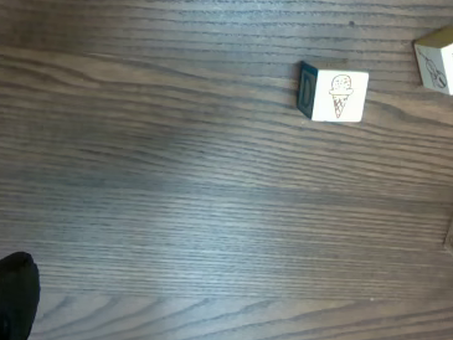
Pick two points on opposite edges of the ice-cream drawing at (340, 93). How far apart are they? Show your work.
Actual size ≈ 1.8 cm
Edges: (337, 75), (344, 107)
Size in the image = √((344 - 337)² + (107 - 75)²) = 33 px
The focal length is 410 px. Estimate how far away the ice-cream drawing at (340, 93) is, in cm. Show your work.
Distance = focal length × actual size / size in the image = 410 × 1.8 / 33 = 22.4 cm
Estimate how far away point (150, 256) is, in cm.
27.1
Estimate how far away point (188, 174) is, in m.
0.256
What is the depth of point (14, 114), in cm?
22.6
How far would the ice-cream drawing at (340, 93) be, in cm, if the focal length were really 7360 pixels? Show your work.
Distance = focal length × actual size / size in the image = 7360 × 1.8 / 33 = 401.5 cm
